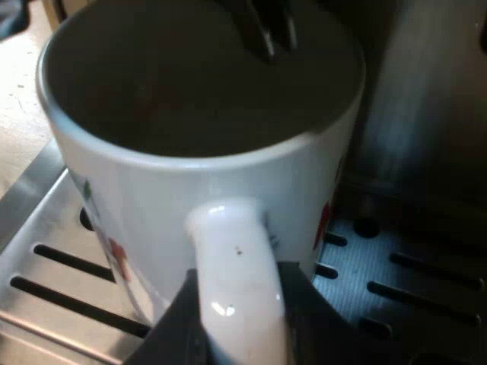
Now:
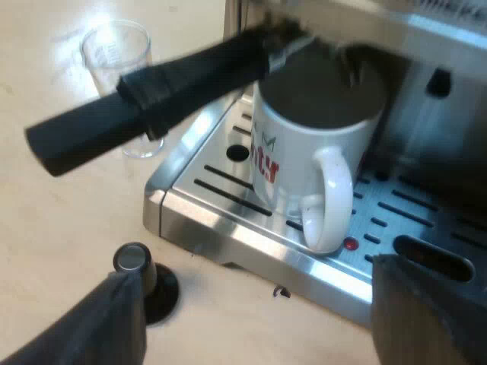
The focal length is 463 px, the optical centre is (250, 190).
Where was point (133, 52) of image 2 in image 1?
out of view
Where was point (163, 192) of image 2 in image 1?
out of view
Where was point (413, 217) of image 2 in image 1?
[437, 309]
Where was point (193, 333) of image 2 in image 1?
out of view
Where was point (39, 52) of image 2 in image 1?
out of view
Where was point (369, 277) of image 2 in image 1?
out of view
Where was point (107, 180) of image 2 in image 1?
out of view
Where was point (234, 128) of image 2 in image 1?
hidden
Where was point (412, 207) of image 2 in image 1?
[432, 288]
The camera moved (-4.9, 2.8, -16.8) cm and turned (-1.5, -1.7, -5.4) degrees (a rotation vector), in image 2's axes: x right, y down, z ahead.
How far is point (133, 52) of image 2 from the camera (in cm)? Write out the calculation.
Same point in image 1: out of view, so can't triangulate
Depth by eye ≈ 38.4 cm
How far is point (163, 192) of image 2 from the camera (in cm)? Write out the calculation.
Same point in image 1: out of view, so can't triangulate
Depth by eye ≈ 35.2 cm
